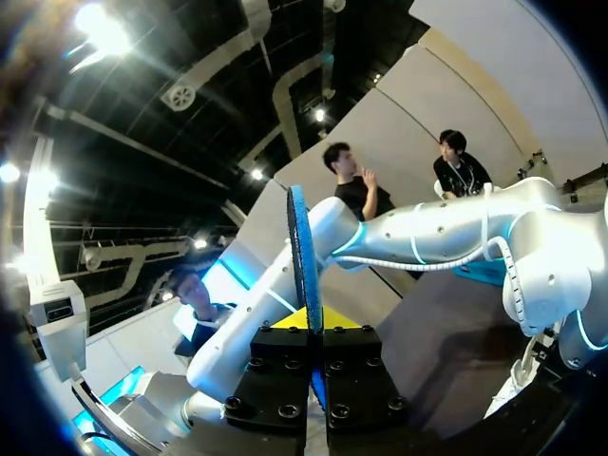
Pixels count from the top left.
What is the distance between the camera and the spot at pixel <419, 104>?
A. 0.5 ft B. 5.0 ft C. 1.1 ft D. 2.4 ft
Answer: B
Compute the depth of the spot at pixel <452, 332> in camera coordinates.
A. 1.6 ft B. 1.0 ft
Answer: A
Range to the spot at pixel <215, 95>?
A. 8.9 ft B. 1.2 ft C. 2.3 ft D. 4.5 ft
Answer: A
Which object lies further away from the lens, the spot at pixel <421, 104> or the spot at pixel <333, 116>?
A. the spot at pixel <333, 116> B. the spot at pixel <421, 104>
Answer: A
